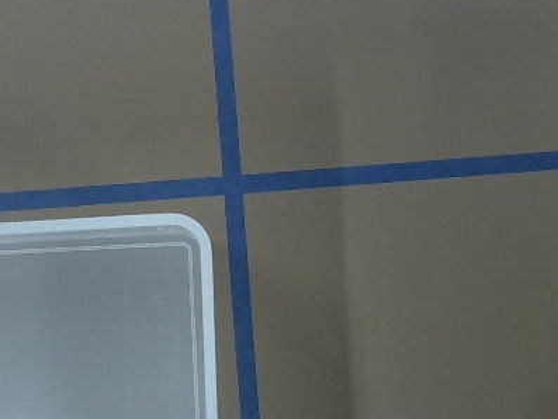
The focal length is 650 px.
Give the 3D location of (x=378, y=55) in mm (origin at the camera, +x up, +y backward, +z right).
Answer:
(82, -348, 53)

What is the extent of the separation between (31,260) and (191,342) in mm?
94

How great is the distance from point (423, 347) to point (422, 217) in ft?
0.226

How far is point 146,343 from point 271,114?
137 mm

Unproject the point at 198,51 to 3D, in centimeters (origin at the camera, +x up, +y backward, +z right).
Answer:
(8.3, -34.2, -4.2)

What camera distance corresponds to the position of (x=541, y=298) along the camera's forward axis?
1.160ft

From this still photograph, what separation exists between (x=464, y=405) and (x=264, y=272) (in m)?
0.126

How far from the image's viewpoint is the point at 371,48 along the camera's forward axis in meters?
0.347

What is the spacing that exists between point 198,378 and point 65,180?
12.5 centimetres

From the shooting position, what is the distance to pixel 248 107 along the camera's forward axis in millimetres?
344

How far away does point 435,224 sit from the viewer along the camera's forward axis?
0.350 metres

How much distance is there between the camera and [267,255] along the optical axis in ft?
1.131

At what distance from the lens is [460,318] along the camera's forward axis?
1.151 ft

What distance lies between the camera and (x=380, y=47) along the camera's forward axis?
1.141 feet

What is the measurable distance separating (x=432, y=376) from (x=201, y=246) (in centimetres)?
16.9

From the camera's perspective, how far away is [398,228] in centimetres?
34.9

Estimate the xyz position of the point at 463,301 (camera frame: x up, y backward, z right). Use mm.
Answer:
(-49, -351, 97)

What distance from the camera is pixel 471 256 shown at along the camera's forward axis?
1.152ft
